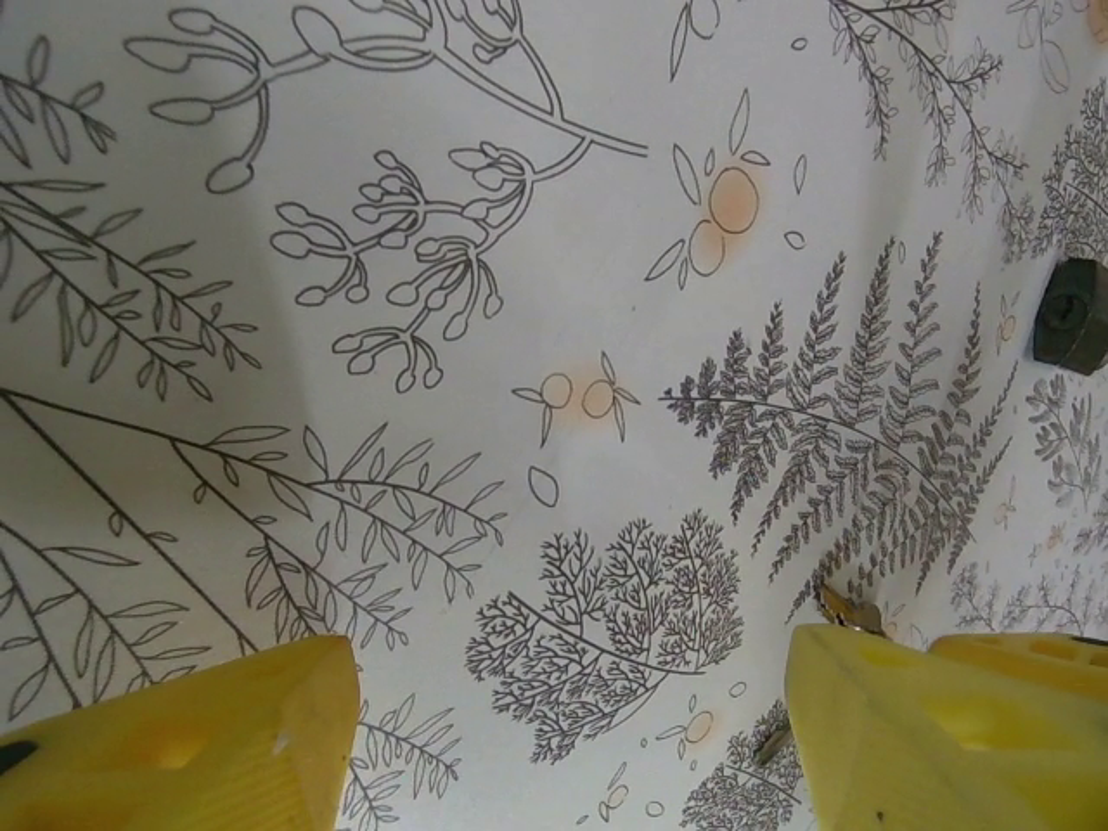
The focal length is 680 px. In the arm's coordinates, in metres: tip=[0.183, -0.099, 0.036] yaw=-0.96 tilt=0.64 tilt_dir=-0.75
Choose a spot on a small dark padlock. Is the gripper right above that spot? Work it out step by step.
Small dark padlock: at (1070, 321)
Where the gripper would land: (483, 583)
Gap right in the picture: about 0.190 m
Gap up in the picture: about 0.022 m
Picture right, in the arm's axes = (cos(yaw), sin(yaw)) = (cos(-0.96), sin(-0.96)) = (0.574, -0.819)
Picture up, in the arm's axes = (-sin(yaw), cos(yaw)) = (0.819, 0.574)
Move = gap right * picture right + gap up * picture up = 0.190 * (0.574, -0.819) + 0.022 * (0.819, 0.574) = (0.127, -0.143) m
Target = tip + move = (0.183, -0.099) + (0.127, -0.143) = (0.310, -0.242) m
Distance to move = sqrt(0.127^2 + (-0.143)^2) = 0.191 m
Lined up (within 0.02 m)? 0.191 >= 0.02, so no
